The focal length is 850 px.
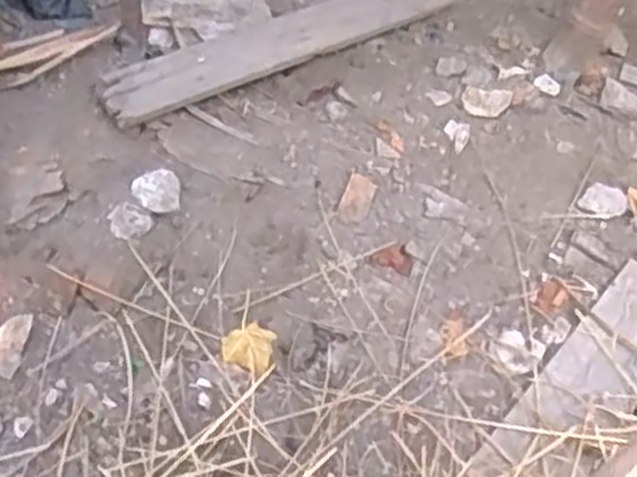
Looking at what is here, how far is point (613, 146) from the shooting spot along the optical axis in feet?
4.08

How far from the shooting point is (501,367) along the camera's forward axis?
1022 millimetres

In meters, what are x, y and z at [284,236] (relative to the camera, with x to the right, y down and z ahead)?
(-0.044, -0.003, 1.087)

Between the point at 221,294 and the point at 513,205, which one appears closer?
the point at 221,294

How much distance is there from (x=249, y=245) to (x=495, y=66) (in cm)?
49.5

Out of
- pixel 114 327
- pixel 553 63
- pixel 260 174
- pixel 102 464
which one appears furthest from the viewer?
pixel 553 63

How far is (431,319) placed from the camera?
1.04 meters

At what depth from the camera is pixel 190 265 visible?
1.05 metres

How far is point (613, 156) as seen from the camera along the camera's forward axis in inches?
48.65

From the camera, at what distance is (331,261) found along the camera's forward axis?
1.07 meters

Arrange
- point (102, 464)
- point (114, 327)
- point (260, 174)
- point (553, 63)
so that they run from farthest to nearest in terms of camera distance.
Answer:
point (553, 63), point (260, 174), point (114, 327), point (102, 464)

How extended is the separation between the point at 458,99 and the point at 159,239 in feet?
1.63

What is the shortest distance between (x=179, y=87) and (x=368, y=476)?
0.58 meters

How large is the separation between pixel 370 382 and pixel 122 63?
57.4cm

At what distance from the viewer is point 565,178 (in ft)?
3.97

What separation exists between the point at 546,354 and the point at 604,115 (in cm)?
42.8

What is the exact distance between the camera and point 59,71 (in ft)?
3.89

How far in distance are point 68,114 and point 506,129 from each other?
624 mm

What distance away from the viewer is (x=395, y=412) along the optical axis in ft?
3.15

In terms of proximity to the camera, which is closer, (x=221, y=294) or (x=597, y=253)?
(x=221, y=294)

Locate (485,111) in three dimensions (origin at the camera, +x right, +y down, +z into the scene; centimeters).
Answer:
(24.5, -18.6, 125.1)

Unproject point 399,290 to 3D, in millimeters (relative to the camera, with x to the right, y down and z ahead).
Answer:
(101, 64, 1062)

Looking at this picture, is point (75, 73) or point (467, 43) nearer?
point (75, 73)
